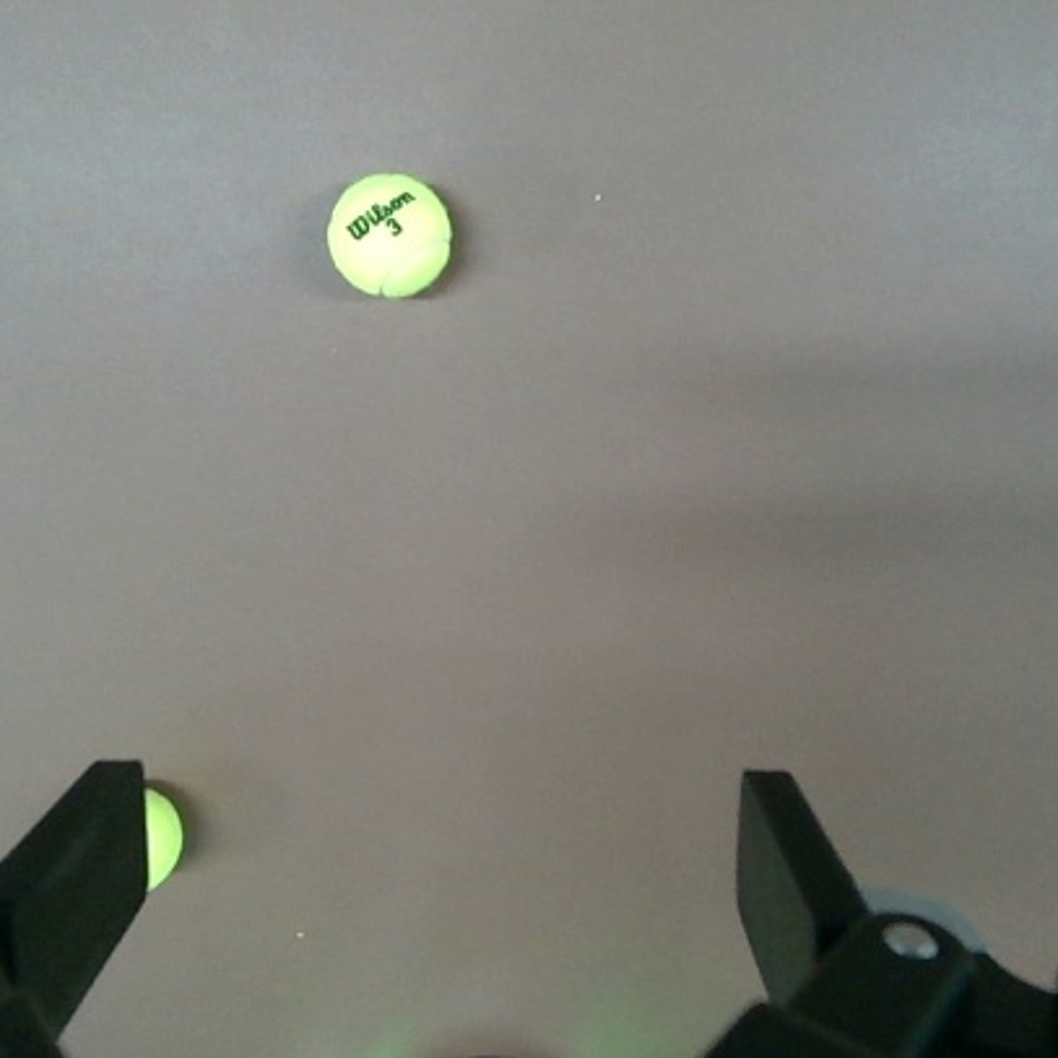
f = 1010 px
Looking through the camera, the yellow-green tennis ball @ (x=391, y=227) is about 21 inches away.
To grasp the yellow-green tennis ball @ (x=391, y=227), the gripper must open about 3 inches.
